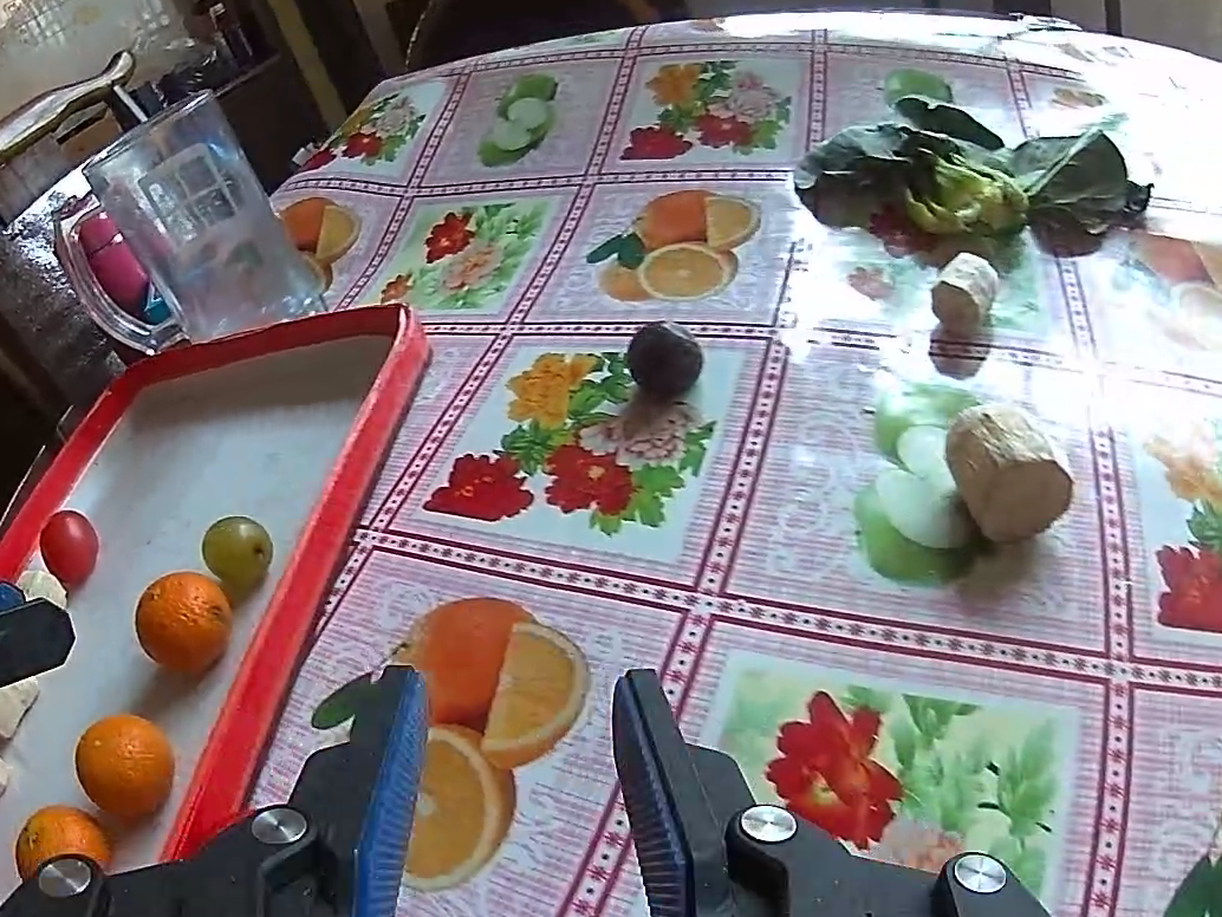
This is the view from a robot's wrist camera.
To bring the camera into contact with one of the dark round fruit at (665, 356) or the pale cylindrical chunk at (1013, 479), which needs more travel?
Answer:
the dark round fruit
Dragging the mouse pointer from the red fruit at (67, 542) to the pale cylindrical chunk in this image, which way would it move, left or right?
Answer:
right
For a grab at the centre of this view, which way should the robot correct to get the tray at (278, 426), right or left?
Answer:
left
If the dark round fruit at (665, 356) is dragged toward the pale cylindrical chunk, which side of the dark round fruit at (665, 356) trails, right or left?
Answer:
left
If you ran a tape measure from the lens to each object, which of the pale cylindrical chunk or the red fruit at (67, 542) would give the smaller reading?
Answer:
the pale cylindrical chunk
